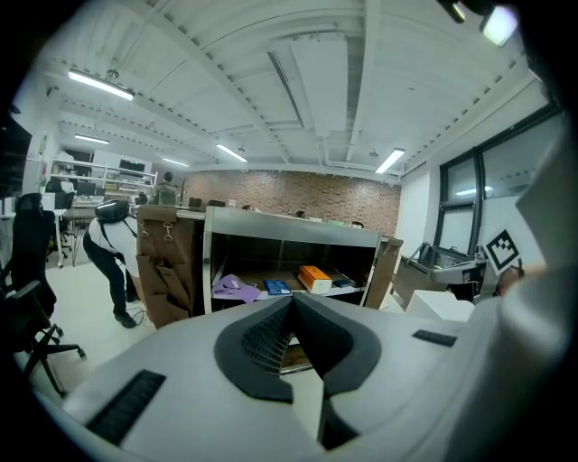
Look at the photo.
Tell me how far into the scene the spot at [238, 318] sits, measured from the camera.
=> 0.07 metres.
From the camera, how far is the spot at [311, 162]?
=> 3.91 metres.
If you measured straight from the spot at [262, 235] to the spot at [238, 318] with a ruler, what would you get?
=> 0.37 metres.
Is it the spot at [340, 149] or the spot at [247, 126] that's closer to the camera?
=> The spot at [247, 126].
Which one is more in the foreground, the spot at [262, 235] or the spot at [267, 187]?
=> The spot at [262, 235].
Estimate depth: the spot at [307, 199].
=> 3.88 metres.
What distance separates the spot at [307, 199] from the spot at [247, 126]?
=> 2.42 metres.
